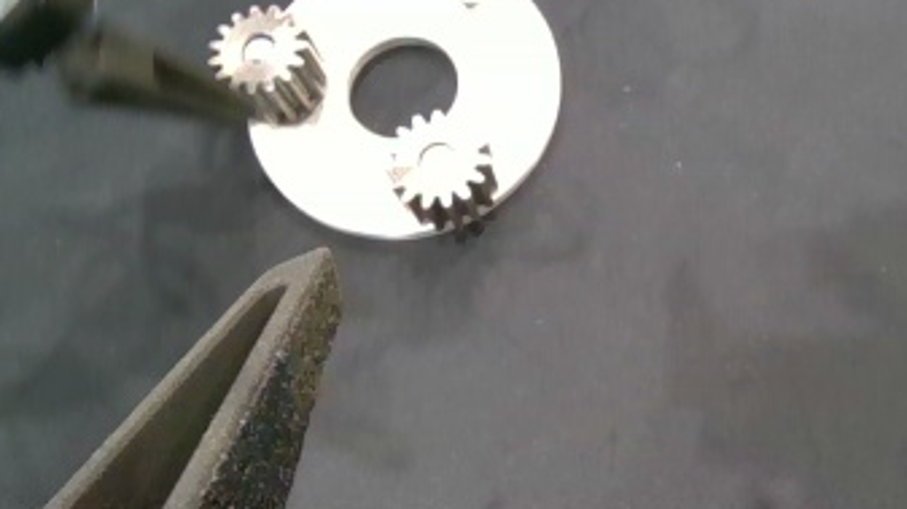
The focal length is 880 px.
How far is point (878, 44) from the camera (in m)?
0.389
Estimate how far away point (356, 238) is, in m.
0.375
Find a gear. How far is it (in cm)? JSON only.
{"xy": [267, 63], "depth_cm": 36.5}
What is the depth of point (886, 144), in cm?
37.5
